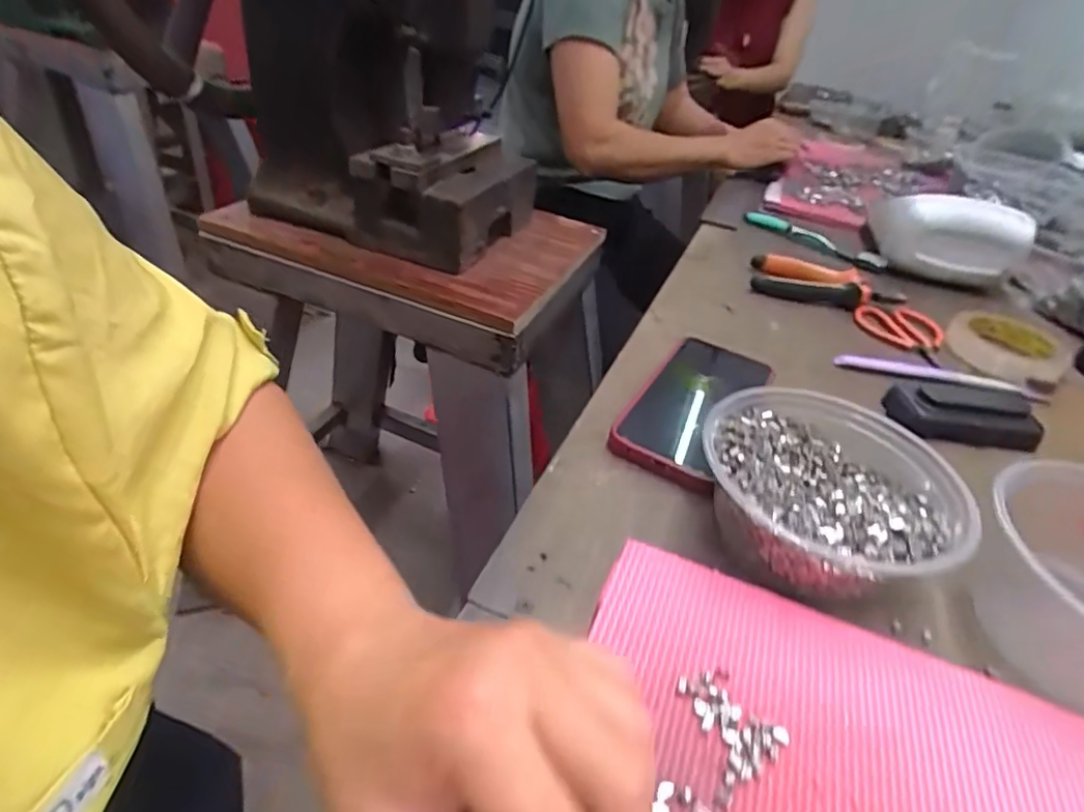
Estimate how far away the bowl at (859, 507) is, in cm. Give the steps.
Edge pixels: (713, 507), (978, 507)
Real size across the line of sight ≈ 14.8 cm
Size in pixels = 978 − 713 = 265 px
Focal length ≈ 600 px
Distance from the camera = focal length × real size ÷ size in pixels = 600 × 14.8 ÷ 265 = 33.5 cm
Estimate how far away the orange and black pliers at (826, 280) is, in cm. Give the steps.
Edge pixels: (753, 272), (905, 297)
Real size across the line of sight ≈ 16.4 cm
Size in pixels = √((905 − 753)² + (297 − 272)²) = 154 px
Distance from the camera = focal length × real size ÷ size in pixels = 600 × 16.4 ÷ 154 = 63.9 cm
